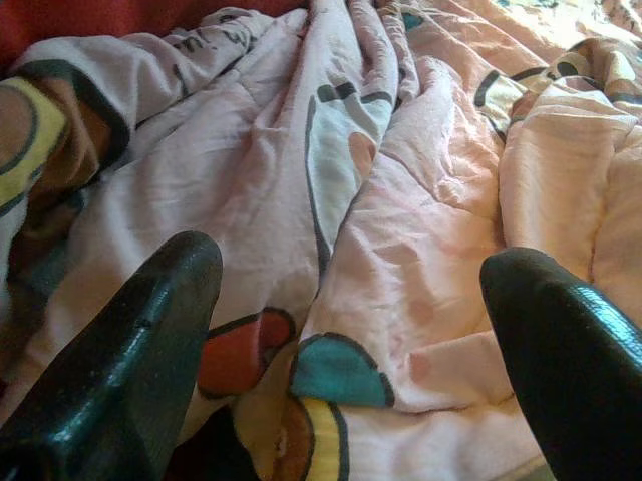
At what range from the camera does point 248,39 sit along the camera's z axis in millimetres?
271

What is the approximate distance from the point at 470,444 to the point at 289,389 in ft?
0.27

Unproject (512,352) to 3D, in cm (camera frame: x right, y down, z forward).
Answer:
(4.2, 2.5, 8.7)

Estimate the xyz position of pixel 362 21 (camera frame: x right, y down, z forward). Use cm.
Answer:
(4.5, -22.6, 41.8)

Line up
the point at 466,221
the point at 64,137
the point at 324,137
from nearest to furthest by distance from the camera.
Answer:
the point at 64,137 < the point at 324,137 < the point at 466,221

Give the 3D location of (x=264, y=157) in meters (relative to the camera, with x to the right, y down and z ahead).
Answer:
(-0.029, -0.042, 0.211)

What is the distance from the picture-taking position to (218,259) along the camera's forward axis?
101 mm

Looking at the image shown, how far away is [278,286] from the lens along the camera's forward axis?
197 mm

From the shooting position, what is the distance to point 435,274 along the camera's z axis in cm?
23.4

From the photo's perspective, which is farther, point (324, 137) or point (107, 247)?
point (324, 137)

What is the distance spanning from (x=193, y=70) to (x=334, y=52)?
11.8 centimetres

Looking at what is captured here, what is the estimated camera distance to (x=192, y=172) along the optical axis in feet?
0.66

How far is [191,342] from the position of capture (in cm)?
8.2

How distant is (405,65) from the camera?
401 millimetres

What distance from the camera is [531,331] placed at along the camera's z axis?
79mm

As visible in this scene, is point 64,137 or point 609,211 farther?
point 609,211

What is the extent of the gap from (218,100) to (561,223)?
20.8 centimetres

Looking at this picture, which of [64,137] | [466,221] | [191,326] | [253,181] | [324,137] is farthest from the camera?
[466,221]

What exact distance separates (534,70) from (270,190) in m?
0.43

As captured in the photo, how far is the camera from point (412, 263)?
0.767 feet

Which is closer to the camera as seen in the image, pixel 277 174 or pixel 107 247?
pixel 107 247

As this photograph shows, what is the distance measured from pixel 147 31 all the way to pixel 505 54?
1.411ft

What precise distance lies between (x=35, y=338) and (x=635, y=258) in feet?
0.87
